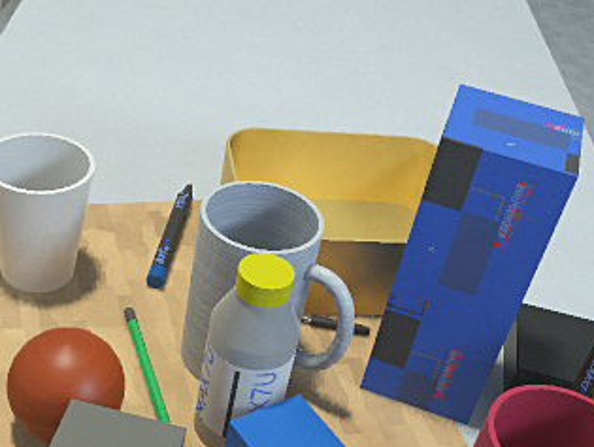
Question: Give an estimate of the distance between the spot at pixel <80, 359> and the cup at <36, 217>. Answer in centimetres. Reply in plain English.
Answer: Estimated: 12.4 centimeters.

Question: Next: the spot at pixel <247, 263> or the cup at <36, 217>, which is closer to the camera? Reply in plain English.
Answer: The spot at pixel <247, 263> is the nearer one.

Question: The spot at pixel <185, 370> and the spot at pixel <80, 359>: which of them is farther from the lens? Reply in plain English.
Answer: I think the spot at pixel <185, 370>.

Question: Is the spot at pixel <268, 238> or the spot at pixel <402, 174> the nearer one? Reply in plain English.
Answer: The spot at pixel <268, 238>, it seems.

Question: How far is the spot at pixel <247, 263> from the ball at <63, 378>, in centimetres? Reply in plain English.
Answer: About 11.6 centimeters.

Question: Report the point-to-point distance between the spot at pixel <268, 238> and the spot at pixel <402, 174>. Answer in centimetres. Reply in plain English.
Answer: About 21.2 centimeters apart.

